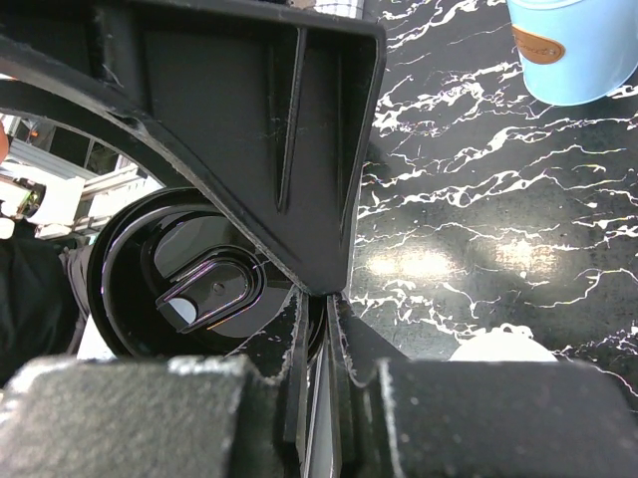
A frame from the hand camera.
Work out whether the lid at pixel (x=188, y=289) or the point at (x=512, y=188) is the more distant one. Probably the point at (x=512, y=188).
Estimate how far from the lens the point at (x=608, y=331) is. Use cm. Somewhere near 33.3 cm.
What's the length of the vector from the lid at pixel (x=188, y=289) to the point at (x=512, y=188)? Use cm. Around 37.2 cm, point to point.
what is distance of the point at (x=314, y=153) to the camera
Use cm. 11.2 cm, roughly.
Is the point at (x=348, y=132) or is the point at (x=413, y=307) the farther one from the camera? The point at (x=413, y=307), by depth.
From the camera, how far is the point at (x=190, y=208)? Use cm. Somewhere near 14.3 cm.
The point at (x=348, y=132) to the point at (x=599, y=293), how far? Use cm. The distance is about 34.2 cm.
From the point at (x=314, y=153), how far is the point at (x=608, y=331)? Use cm. ~34.8 cm
